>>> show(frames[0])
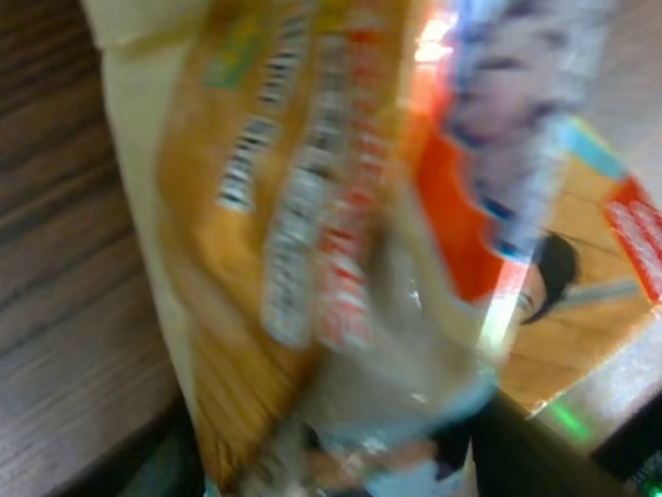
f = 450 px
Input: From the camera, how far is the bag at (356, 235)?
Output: Relative to the camera, the bag at (356, 235) sits at a depth of 2.2 inches.
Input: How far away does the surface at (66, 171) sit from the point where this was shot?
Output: Measured from the camera, the surface at (66, 171) is 3.2 inches away.
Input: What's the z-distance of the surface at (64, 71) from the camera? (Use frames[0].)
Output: From the lens, the surface at (64, 71) is about 2.9 inches away.
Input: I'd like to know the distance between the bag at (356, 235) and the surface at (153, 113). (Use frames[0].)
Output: The distance separating the bag at (356, 235) and the surface at (153, 113) is roughly 1.3 inches.
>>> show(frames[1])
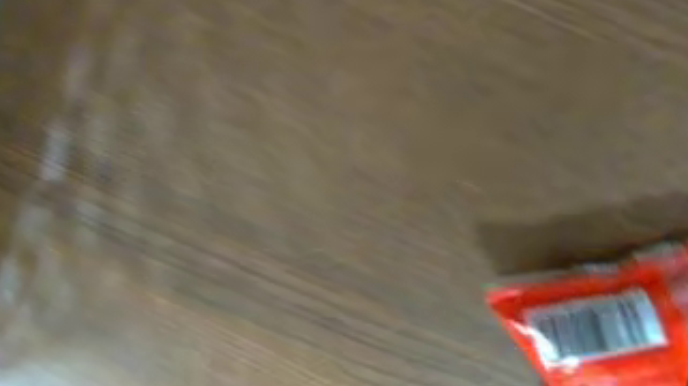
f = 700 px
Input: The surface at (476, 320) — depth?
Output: Looking through the camera, the surface at (476, 320) is about 11.5 inches away.
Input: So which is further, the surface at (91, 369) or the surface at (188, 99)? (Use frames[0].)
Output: Of the surface at (91, 369) and the surface at (188, 99), the one farther from the camera is the surface at (91, 369).
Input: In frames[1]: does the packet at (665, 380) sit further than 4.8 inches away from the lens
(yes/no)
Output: yes
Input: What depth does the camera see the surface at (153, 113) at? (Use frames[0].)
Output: The distance between the lens and the surface at (153, 113) is 2.5 inches.
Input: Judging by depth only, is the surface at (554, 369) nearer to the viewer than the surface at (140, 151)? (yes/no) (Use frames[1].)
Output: yes
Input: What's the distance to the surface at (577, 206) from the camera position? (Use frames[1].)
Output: Seen from the camera, the surface at (577, 206) lies at a depth of 10.9 inches.
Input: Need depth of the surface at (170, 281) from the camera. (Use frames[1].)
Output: The range from the camera to the surface at (170, 281) is 12.5 inches.
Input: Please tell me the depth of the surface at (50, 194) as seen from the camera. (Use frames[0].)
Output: Relative to the camera, the surface at (50, 194) sits at a depth of 3.2 inches.
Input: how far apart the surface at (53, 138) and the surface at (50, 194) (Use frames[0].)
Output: From the surface at (53, 138) to the surface at (50, 194) it is 0.4 inches.
